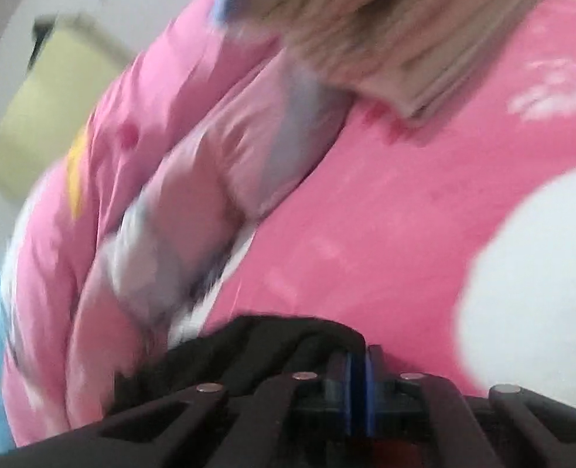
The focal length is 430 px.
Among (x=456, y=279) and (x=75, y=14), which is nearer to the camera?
(x=456, y=279)

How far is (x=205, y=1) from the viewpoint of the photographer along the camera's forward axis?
2.017ft

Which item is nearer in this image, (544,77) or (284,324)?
(284,324)

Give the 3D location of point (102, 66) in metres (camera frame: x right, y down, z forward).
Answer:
(-1.010, -0.886, 2.070)

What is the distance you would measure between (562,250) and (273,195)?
408mm

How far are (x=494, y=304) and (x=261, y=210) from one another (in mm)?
418

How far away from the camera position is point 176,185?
0.535 meters

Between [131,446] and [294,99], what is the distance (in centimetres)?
50.1

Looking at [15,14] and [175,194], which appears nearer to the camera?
[175,194]

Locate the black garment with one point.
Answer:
(241, 355)

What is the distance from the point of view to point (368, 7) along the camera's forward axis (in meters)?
0.290

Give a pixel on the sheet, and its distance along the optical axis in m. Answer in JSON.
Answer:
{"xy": [404, 221], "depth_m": 0.269}

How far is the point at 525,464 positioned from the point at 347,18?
0.301 m

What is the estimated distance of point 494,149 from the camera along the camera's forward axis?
227mm

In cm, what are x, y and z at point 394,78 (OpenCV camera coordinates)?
(7.7, -11.8, 30.7)

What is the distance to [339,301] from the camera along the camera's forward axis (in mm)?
275

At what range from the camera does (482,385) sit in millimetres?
140

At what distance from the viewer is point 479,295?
16.9 centimetres

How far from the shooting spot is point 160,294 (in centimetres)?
63.1
